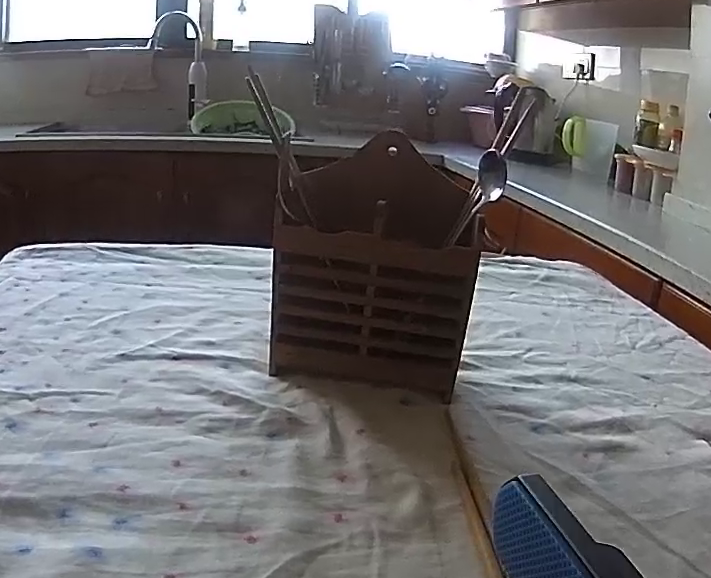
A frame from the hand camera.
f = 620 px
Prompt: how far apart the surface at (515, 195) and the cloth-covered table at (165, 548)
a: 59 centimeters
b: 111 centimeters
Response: b

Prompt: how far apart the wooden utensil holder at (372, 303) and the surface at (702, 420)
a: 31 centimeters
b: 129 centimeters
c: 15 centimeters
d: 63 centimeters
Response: a

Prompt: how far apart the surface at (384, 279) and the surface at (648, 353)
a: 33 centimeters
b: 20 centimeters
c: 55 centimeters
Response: a

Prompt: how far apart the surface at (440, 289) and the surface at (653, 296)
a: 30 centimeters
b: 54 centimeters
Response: b

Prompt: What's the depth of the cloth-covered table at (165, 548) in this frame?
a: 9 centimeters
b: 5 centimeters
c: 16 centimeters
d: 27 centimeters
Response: d

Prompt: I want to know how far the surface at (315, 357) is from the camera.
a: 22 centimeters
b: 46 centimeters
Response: b

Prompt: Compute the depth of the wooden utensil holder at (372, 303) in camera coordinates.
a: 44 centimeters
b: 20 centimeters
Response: a

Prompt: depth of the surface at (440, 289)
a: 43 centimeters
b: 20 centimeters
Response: a

